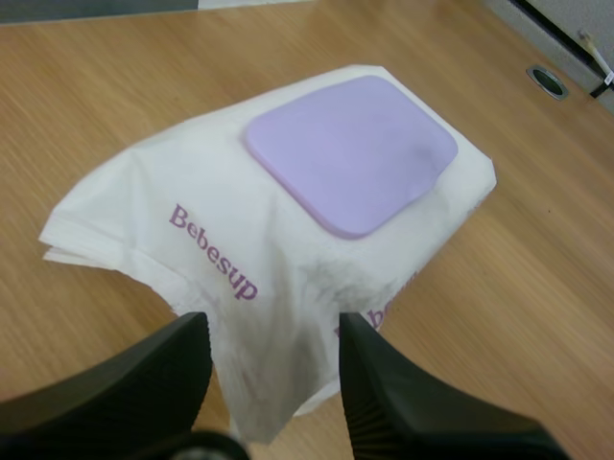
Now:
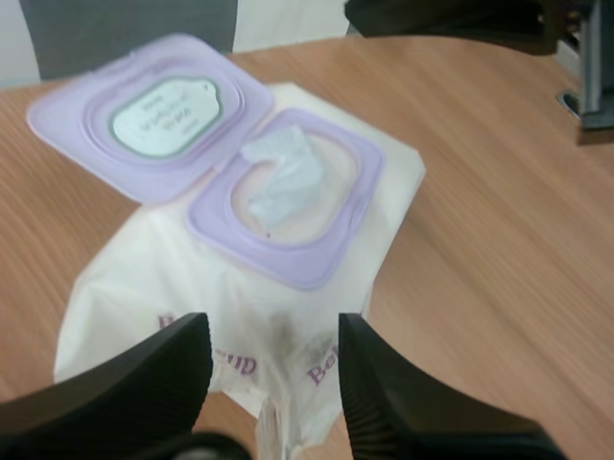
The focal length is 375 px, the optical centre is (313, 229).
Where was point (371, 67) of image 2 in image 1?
[347, 33]
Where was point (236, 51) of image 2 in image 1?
[201, 8]
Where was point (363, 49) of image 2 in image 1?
[338, 14]
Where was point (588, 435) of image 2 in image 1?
[582, 401]
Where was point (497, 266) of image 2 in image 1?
[486, 236]
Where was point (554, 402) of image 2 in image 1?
[550, 371]
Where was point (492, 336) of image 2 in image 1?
[487, 307]
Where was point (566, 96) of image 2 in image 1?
[535, 71]
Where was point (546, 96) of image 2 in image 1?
[517, 70]
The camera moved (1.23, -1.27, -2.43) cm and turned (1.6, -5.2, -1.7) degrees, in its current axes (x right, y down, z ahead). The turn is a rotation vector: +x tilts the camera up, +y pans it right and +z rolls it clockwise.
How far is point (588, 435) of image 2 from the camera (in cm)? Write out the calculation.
Same point in image 1: (582, 401)
Lens distortion: small
With the camera's turn undone = (582, 401) rotated by (-1.6, 5.2, 1.7) degrees = (636, 436)
Shift in x = 636 - 588 = 48 px
Pixels from centre = 636 - 313 = 323 px
Depth = (focal length × move right - pixels from centre × move ahead) / shift = (375 × 1.23 - 323 × (-2.43)) / 48 = (461.25 - (-784.89)) / 48 = 1246.14 / 48 = 26.0 cm
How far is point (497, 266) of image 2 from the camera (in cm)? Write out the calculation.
Same point in image 1: (486, 236)
Lens distortion: small
With the camera's turn undone = (486, 236) rotated by (-1.6, 5.2, 1.7) degrees = (529, 253)
Shift in x = 529 - 497 = 32 px
Pixels from centre = 529 - 313 = 216 px
Depth = (focal length × move right - pixels from centre × move ahead) / shift = (375 × 1.23 - 216 × (-2.43)) / 32 = (461.25 - (-524.88)) / 32 = 986.13 / 32 = 30.8 cm
